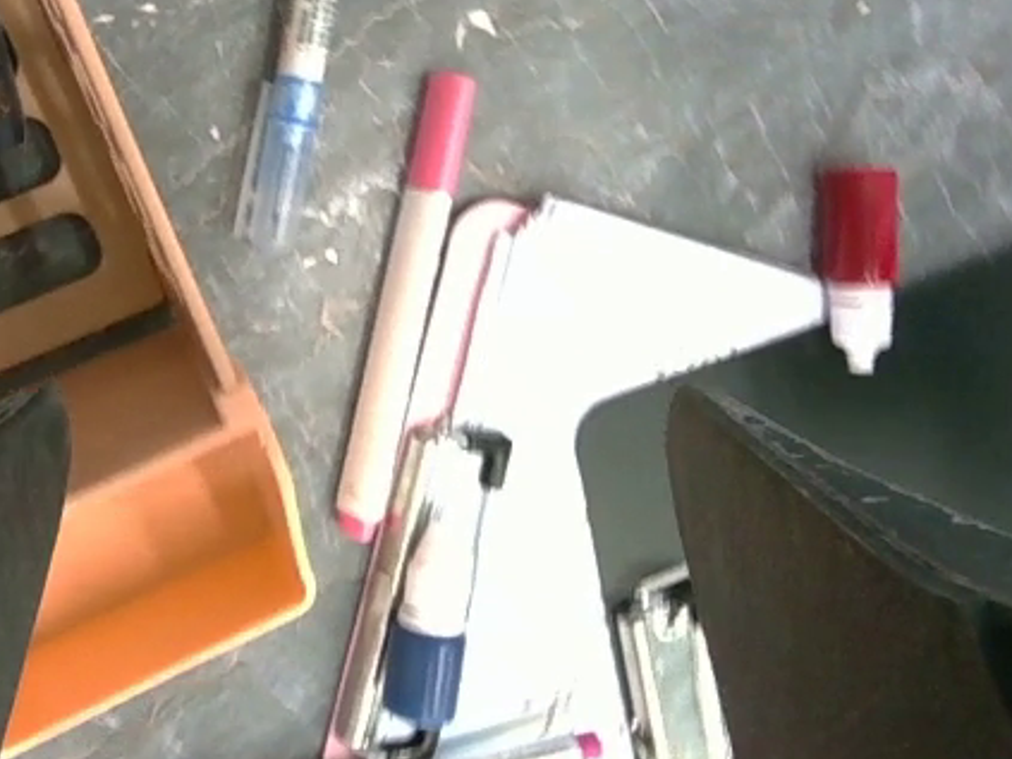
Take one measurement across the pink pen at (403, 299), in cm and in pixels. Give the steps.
True size ≈ 12.3 cm
Opposite edges: (350, 537), (454, 72)
Apparent size = √((454 - 350)² + (537 - 72)²) = 476 px
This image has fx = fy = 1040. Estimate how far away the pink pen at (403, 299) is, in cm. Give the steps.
Depth = focal length × true size / apparent size = 1040 × 12.3 / 476 = 26.9 cm
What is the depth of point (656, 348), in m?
0.29
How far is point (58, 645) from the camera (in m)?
0.25
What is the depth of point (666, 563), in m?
0.31
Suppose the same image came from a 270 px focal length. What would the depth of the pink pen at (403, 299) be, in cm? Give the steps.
Depth = focal length × true size / apparent size = 270 × 12.3 / 476 = 7.0 cm
